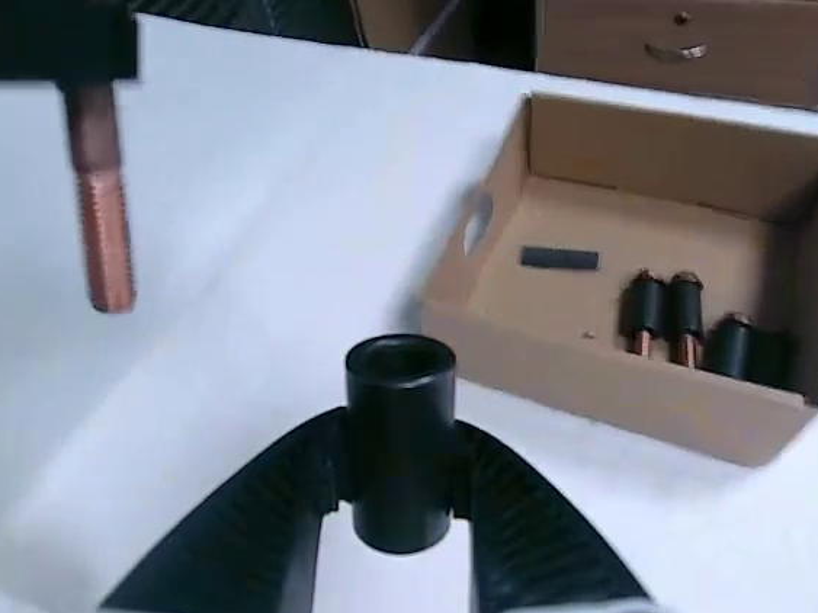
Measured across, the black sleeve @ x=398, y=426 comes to 2.4 centimeters.
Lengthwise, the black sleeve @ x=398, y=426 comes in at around 4.6 centimeters.
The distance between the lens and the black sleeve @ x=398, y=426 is 12.7 centimeters.
